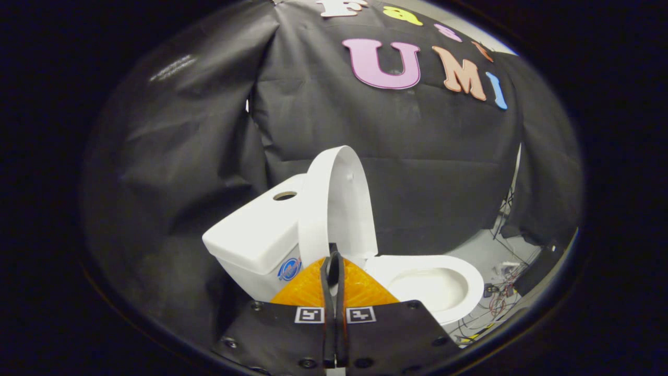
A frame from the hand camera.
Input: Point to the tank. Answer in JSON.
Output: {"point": [253, 237]}
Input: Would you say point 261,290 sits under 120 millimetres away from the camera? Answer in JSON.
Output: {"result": false}
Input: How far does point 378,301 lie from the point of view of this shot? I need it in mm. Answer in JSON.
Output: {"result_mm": 77}
